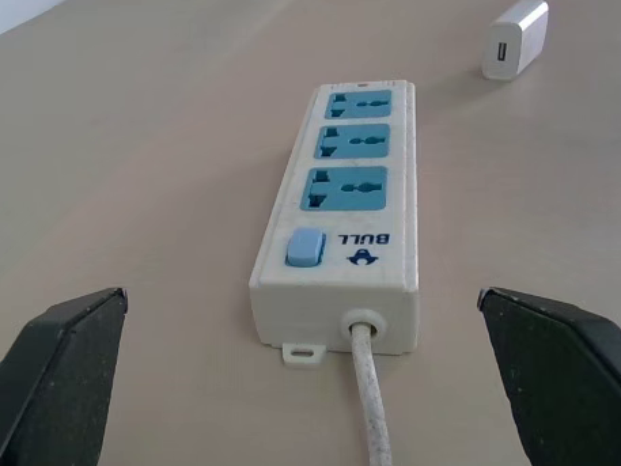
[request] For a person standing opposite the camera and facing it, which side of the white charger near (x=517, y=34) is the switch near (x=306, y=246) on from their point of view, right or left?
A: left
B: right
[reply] B
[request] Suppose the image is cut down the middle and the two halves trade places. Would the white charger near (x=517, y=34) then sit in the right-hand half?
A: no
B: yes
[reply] A
